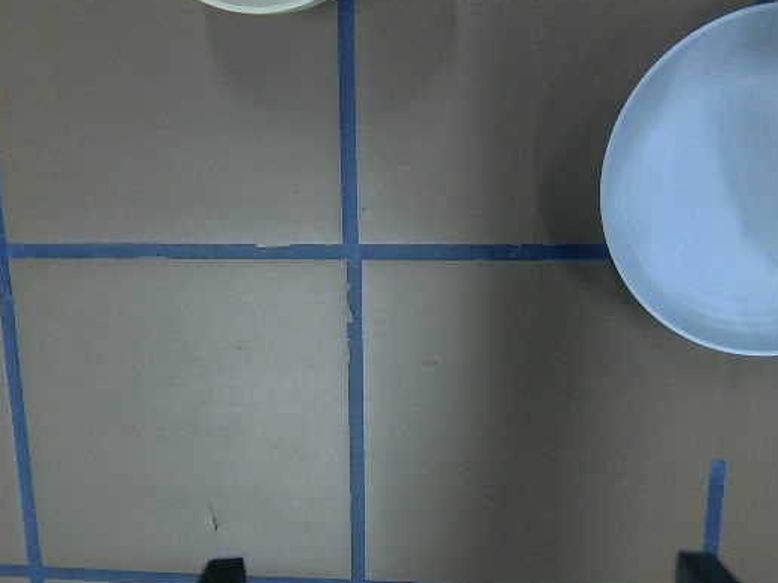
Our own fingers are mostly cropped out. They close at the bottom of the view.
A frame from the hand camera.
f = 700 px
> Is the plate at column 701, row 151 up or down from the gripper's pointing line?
up
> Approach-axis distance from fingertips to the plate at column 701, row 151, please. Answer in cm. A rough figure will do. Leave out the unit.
28
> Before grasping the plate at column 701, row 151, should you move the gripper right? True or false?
true
